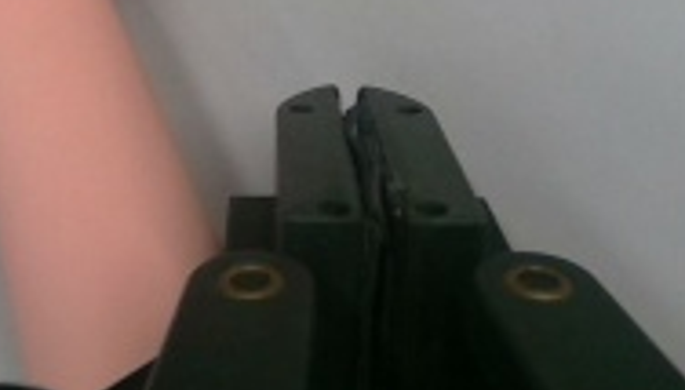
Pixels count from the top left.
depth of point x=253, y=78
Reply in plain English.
From the lens, point x=253, y=78 is about 11.7 cm away.
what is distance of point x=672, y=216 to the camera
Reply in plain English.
By my estimate, point x=672, y=216 is 11.9 cm from the camera.
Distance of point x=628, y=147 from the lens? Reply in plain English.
The picture puts point x=628, y=147 at a depth of 12.2 cm.
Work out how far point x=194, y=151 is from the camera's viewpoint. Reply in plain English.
From the lens, point x=194, y=151 is about 11.4 cm away.
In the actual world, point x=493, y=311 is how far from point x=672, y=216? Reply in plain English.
The distance of point x=493, y=311 from point x=672, y=216 is about 6.8 cm.
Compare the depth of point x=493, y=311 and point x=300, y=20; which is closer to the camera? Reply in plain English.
Measured from the camera, the closer of point x=493, y=311 and point x=300, y=20 is point x=493, y=311.
